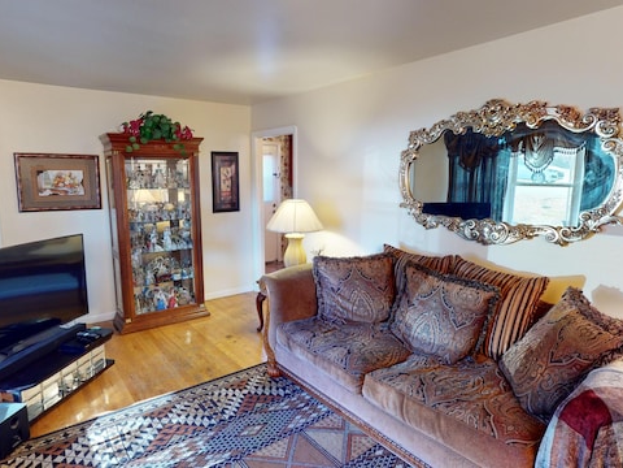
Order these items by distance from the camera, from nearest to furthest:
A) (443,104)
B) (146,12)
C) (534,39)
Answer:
(146,12)
(534,39)
(443,104)

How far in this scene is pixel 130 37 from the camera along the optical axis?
7.30ft

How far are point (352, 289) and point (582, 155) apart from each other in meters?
1.51

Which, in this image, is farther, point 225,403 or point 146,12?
point 225,403

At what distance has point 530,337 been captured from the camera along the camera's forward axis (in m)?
1.95

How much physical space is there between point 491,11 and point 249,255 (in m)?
3.64

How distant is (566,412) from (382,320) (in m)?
1.32

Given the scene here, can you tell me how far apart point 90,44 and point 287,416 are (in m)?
2.59

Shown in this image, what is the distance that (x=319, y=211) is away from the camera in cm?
396

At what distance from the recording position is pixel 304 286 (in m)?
2.88

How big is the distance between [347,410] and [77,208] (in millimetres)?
3054

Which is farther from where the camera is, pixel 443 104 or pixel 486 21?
pixel 443 104

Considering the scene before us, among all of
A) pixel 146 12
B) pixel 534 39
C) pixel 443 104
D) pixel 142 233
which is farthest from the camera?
pixel 142 233

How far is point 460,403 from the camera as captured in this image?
1.79m

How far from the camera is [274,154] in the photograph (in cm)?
614

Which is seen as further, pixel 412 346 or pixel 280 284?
pixel 280 284

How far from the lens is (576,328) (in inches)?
69.5

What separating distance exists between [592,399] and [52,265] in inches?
123

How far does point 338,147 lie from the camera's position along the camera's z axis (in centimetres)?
365

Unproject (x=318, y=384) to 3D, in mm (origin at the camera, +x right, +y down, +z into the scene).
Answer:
(39, 936, 2474)

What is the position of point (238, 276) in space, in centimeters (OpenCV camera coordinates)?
(-93, 53, 490)

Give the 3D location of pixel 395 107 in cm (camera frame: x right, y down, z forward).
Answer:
(65, -99, 313)

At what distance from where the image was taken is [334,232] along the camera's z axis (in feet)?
12.6
